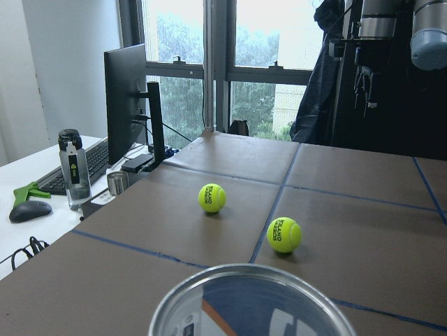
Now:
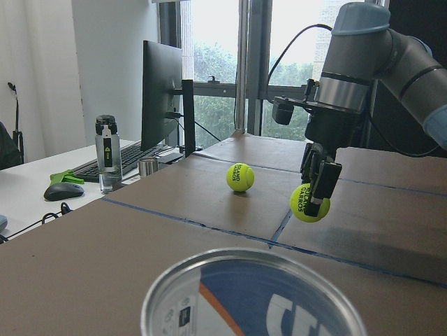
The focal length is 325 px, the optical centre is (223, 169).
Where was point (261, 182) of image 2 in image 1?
[233, 197]
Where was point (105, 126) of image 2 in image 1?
[69, 142]
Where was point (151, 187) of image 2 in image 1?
[122, 212]
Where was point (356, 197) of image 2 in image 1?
[323, 211]
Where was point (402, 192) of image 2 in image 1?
[365, 203]
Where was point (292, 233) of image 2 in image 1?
[264, 263]
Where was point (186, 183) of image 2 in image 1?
[158, 204]
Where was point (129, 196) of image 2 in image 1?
[101, 225]
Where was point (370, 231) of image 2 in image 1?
[336, 255]
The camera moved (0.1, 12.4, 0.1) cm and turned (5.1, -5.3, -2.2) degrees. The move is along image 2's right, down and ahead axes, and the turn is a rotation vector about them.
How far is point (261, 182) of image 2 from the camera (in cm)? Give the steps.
Same point in image 1: (233, 197)
Lens distortion: small
With the camera's turn undone = (233, 197) rotated by (-5.1, 5.3, 2.2) degrees = (262, 228)
Parallax in y = 228 - 182 = 46 px
Pixels from centre = 228 - 169 = 59 px
Depth = (focal length × move down - pixels from centre × move ahead) / parallax = (325 × 12.4 - 59 × 0.1) / 46 = (4030 - 5.9) / 46 = 4024.1 / 46 = 87.5 cm
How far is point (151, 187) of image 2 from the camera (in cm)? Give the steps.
Same point in image 1: (122, 212)
Lens distortion: small
With the camera's turn undone = (122, 212) rotated by (-5.1, 5.3, 2.2) degrees = (151, 237)
Parallax in y = 237 - 187 = 50 px
Pixels from centre = 237 - 169 = 68 px
Depth = (focal length × move down - pixels from centre × move ahead) / parallax = (325 × 12.4 - 68 × 0.1) / 50 = (4030 - 6.8) / 50 = 4023.2 / 50 = 80.5 cm
